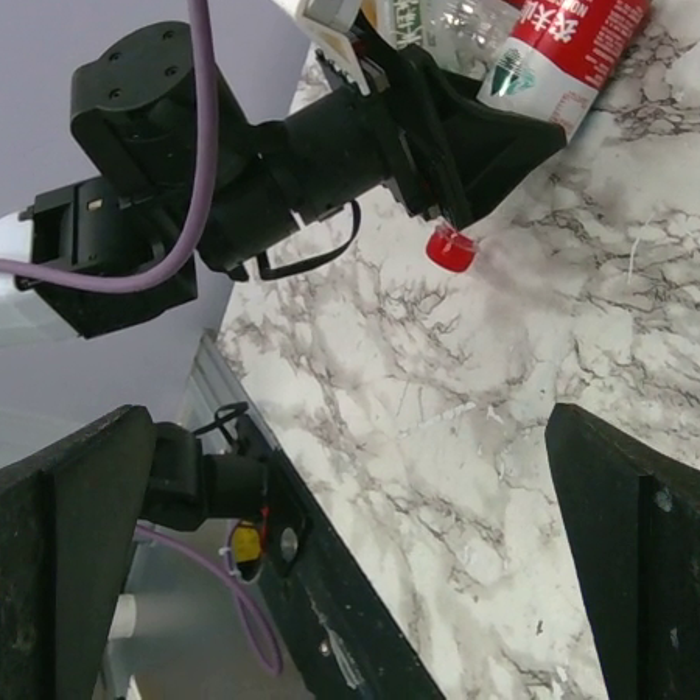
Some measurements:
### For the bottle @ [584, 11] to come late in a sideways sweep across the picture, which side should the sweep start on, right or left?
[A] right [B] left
B

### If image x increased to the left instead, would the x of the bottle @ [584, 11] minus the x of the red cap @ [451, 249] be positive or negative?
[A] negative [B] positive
A

